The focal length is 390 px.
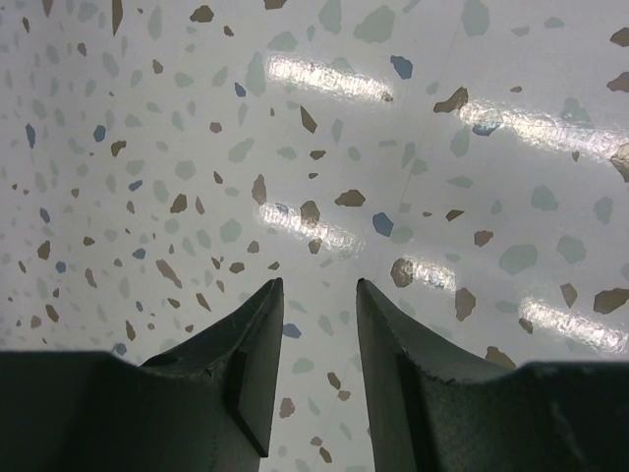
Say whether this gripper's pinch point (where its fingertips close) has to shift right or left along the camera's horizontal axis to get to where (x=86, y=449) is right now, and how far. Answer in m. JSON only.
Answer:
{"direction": "left", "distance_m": 0.019}

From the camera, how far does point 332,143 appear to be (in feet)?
0.792

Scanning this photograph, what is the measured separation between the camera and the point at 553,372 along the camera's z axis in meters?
0.032

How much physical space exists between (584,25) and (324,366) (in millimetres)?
248

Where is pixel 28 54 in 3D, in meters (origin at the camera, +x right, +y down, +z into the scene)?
(-0.252, -0.160, 0.327)

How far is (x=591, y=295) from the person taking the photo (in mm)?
205

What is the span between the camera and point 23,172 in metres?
0.363

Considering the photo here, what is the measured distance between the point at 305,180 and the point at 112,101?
177 millimetres

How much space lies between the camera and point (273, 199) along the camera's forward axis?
10.46 inches

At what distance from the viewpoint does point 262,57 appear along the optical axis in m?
0.247

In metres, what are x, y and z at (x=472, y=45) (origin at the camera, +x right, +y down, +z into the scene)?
(0.079, -0.103, 0.201)

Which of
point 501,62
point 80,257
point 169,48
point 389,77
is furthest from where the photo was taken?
point 80,257

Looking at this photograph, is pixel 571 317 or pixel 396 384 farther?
pixel 571 317

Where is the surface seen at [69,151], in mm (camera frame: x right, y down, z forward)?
(-220, -78, 333)

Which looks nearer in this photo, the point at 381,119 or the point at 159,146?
the point at 381,119

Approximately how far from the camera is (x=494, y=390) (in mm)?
39

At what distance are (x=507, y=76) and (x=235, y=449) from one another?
210 millimetres

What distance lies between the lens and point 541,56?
0.626 ft

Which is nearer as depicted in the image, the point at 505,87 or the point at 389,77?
the point at 505,87

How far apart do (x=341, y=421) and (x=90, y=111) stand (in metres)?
0.315

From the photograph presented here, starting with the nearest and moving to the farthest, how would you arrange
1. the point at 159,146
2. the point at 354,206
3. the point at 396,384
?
the point at 396,384 < the point at 354,206 < the point at 159,146

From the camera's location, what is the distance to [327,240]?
0.257 meters

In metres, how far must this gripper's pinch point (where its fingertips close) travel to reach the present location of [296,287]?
0.126

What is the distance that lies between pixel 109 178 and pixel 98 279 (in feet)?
0.320

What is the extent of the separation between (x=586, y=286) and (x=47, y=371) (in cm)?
23.8

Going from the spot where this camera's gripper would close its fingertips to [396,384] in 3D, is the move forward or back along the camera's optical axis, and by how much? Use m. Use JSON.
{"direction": "back", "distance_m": 0.078}

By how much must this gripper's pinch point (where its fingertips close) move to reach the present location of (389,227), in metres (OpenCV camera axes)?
(0.043, -0.027, 0.090)
